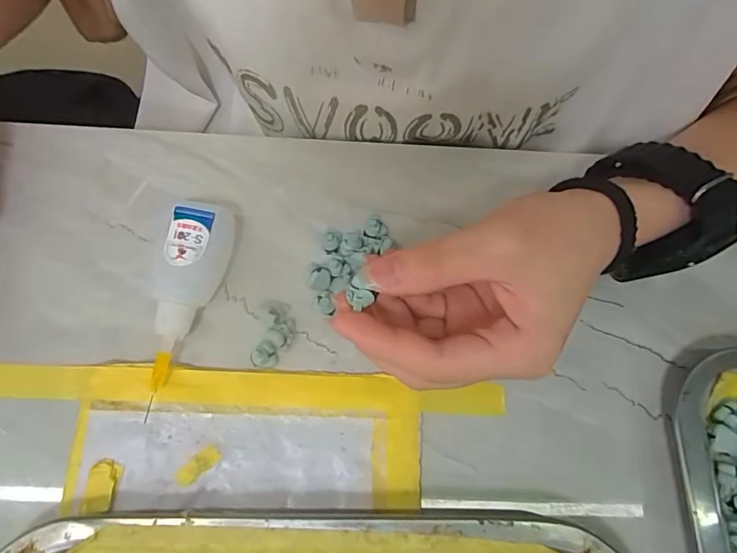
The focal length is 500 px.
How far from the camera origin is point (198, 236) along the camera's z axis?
0.238 m

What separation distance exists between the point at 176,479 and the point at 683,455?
221 millimetres

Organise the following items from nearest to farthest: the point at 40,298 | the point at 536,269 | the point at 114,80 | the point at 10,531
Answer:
1. the point at 536,269
2. the point at 10,531
3. the point at 40,298
4. the point at 114,80

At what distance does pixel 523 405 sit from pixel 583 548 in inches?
2.47

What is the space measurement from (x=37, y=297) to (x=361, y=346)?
0.576 ft

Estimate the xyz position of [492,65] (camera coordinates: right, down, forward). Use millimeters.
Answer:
(57, -96, 226)

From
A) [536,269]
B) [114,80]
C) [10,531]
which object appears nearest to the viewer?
[536,269]

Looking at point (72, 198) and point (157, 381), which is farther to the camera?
point (72, 198)

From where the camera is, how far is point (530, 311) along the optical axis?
18.2 cm

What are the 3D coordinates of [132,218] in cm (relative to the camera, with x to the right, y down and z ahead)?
(-12.6, -3.1, 26.4)

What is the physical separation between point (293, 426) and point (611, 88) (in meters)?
0.238

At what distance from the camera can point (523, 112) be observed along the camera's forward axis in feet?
0.842

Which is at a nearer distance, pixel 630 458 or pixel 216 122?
pixel 630 458

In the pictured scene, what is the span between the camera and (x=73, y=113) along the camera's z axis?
0.678m

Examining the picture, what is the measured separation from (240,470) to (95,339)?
0.095m

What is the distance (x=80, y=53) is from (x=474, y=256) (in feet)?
2.345

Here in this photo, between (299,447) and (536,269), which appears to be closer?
(536,269)

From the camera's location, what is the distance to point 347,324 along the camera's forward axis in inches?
7.16

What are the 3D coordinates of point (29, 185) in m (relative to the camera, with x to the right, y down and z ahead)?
(-0.183, -0.049, 0.268)

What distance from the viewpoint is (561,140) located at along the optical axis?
0.977ft

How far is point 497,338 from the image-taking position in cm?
18.2

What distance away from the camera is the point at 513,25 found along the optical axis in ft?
0.689

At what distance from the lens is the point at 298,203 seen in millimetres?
270
